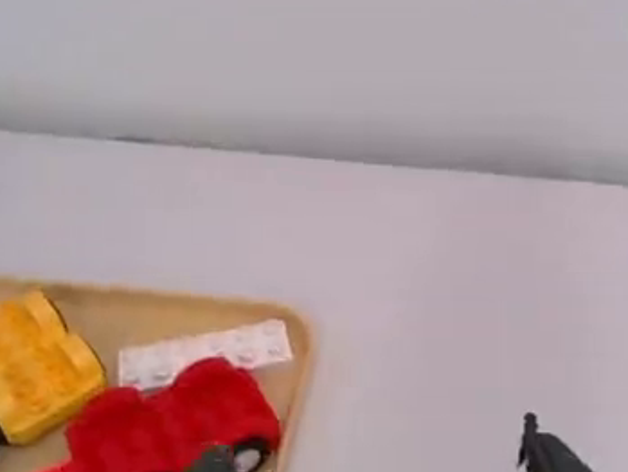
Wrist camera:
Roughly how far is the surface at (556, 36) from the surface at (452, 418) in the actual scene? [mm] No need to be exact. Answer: My estimate is 285 millimeters.
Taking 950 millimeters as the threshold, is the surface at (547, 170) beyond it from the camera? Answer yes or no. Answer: No
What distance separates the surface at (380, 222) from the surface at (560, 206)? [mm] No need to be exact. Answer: It's about 135 millimeters.
